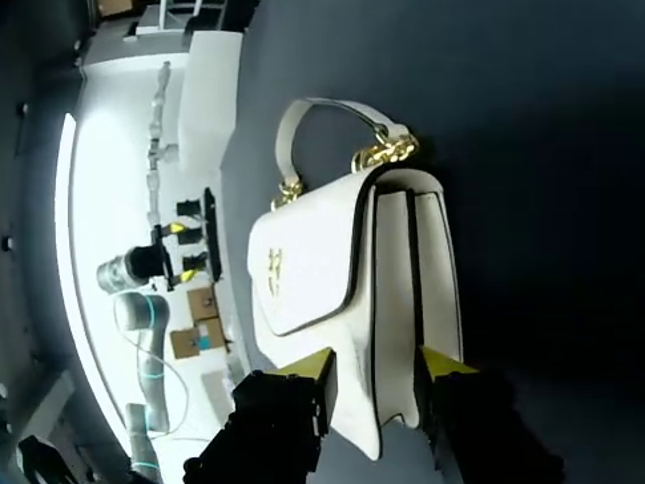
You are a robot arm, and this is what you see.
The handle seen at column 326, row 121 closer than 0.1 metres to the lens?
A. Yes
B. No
B
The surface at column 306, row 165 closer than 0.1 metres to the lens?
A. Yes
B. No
B
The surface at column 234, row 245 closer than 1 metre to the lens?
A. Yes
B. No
A
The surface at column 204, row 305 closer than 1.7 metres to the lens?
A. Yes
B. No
B
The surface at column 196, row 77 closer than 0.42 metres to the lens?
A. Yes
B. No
B
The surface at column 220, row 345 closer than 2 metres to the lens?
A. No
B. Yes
A
